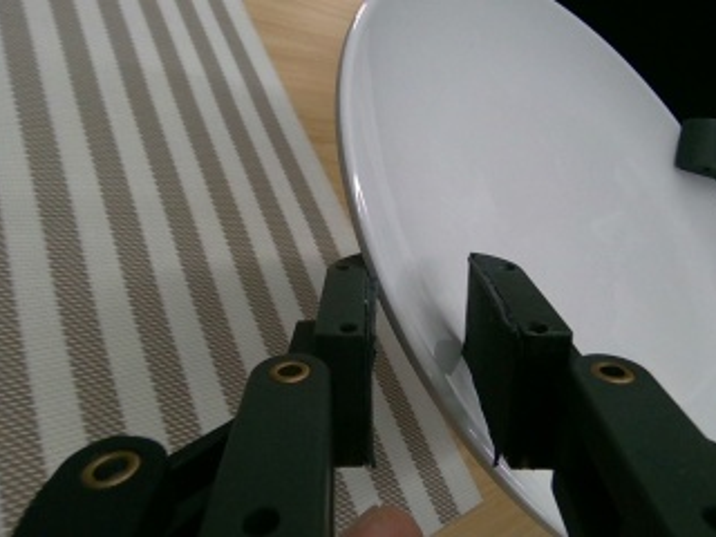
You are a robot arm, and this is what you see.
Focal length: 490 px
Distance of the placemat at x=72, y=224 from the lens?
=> The camera is 7.4 in from the placemat at x=72, y=224.
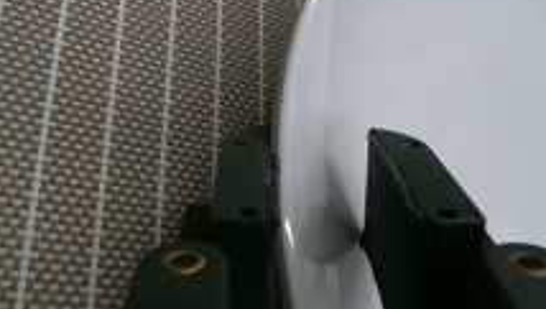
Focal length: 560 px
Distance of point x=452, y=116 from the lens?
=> The camera is 6.5 in from point x=452, y=116.
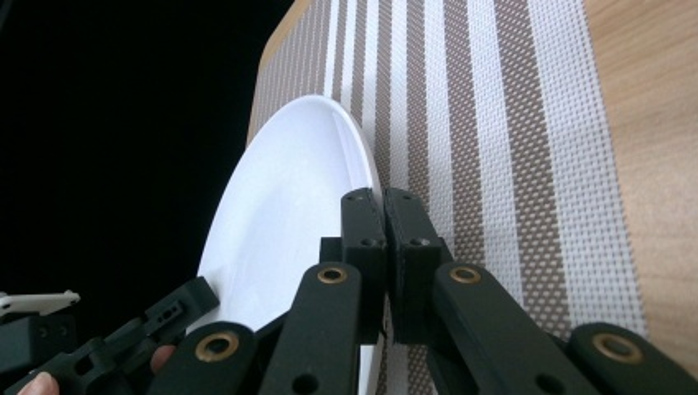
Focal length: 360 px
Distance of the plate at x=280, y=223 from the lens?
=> The camera is 8.8 in from the plate at x=280, y=223.
